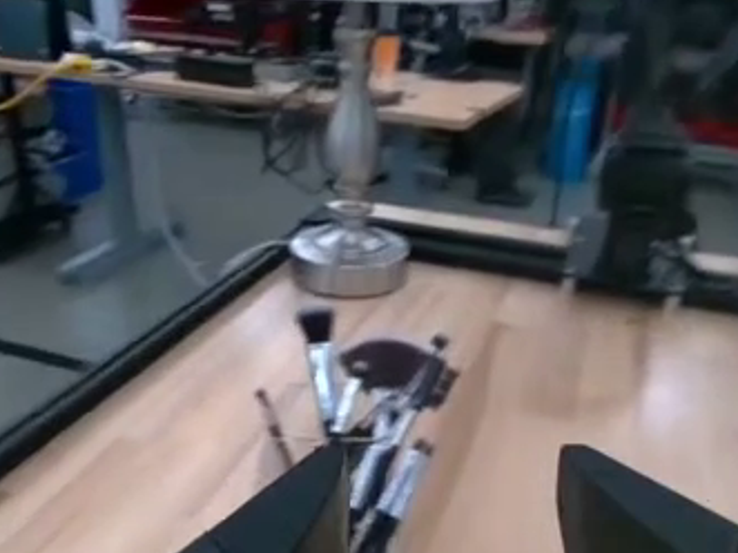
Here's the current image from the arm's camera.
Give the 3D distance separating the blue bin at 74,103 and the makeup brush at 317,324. Approx. 3.572 m.
